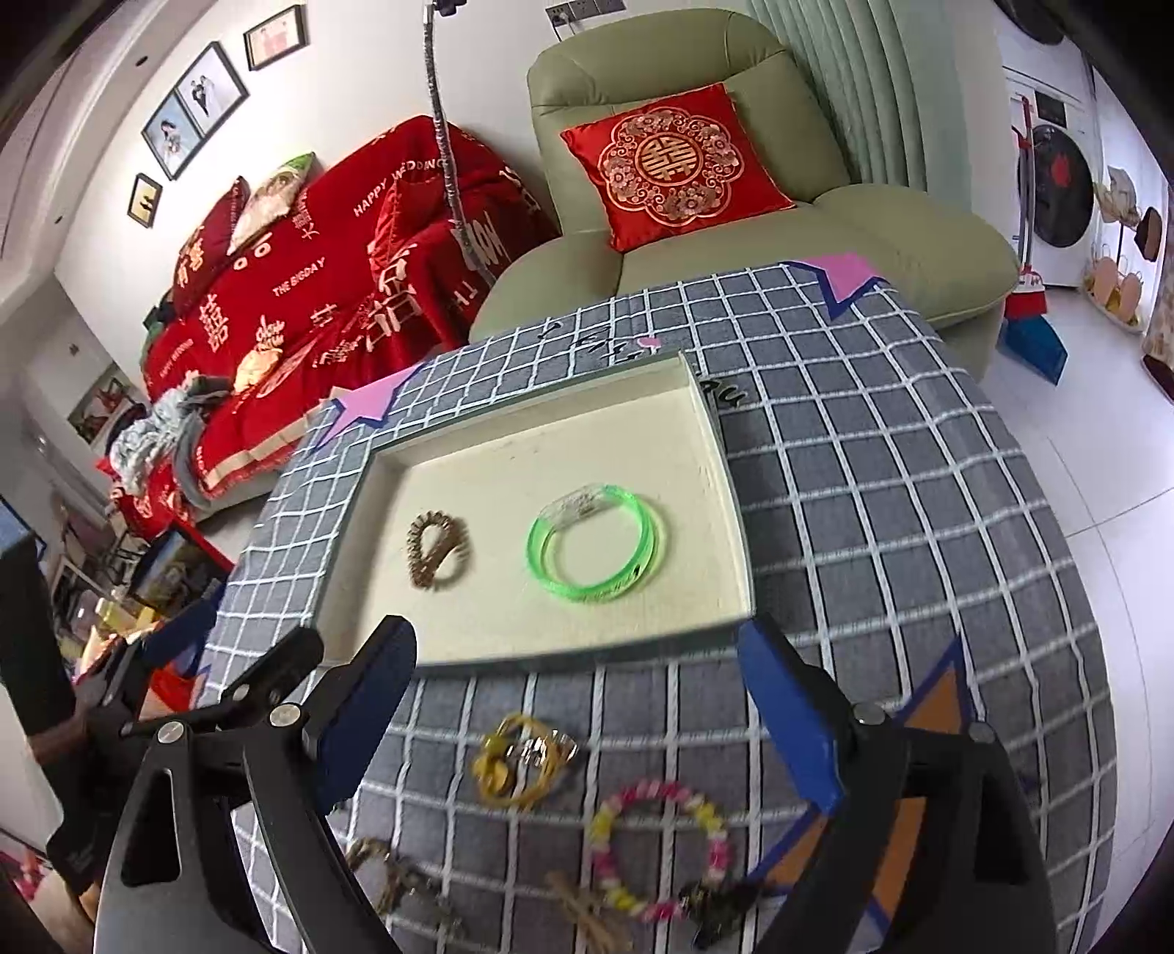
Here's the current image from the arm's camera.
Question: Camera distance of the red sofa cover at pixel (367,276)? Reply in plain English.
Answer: The z-distance from the camera to the red sofa cover at pixel (367,276) is 1.313 meters.

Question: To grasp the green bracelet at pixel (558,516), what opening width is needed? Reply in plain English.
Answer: In reality, the green bracelet at pixel (558,516) is 0.078 meters wide.

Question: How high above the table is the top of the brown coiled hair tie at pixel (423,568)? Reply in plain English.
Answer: Measured up from the table, the highest point of the brown coiled hair tie at pixel (423,568) is at 0.022 meters.

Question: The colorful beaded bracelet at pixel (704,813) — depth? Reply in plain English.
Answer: Judging by eye, the colorful beaded bracelet at pixel (704,813) is 0.160 meters from the camera.

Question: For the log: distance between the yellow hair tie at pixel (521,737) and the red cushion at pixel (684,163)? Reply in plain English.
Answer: The distance of the yellow hair tie at pixel (521,737) from the red cushion at pixel (684,163) is about 1.006 meters.

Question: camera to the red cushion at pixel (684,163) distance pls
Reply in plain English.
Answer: The depth of the red cushion at pixel (684,163) is 0.726 meters.

